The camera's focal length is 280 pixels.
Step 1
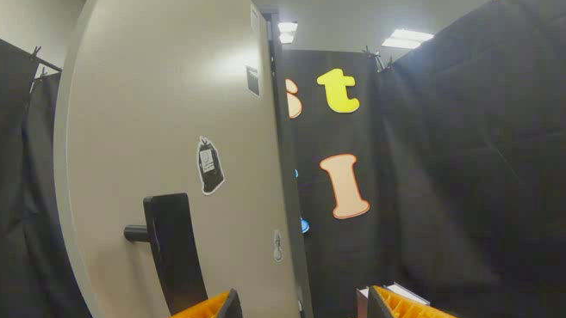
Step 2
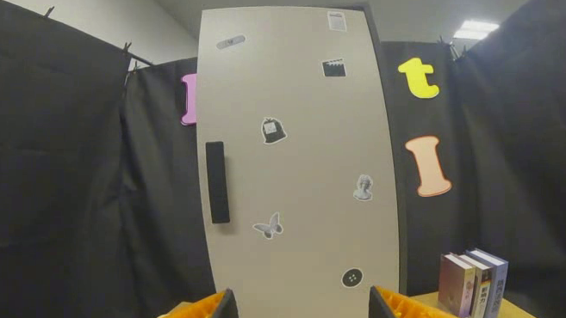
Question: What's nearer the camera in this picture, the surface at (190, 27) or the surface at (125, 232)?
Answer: surface at (125, 232)

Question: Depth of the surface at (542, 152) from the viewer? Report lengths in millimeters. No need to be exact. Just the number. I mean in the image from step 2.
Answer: 698

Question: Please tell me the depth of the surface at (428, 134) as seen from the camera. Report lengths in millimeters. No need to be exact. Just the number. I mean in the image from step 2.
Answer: 1192

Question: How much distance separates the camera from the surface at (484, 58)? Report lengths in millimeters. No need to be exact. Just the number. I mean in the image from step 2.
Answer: 1004

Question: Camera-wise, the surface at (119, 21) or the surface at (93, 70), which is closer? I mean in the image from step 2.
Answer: surface at (93, 70)

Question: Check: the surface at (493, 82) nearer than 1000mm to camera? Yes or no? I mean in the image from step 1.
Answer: Yes.

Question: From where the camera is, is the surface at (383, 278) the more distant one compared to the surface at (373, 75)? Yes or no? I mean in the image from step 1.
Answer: No.

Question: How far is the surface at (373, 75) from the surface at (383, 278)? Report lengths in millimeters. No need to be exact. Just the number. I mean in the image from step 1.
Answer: 1151

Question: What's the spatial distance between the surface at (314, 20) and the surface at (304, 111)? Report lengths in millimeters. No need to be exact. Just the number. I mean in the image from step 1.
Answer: 1997

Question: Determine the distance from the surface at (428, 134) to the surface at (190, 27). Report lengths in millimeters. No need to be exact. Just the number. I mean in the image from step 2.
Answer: 2728

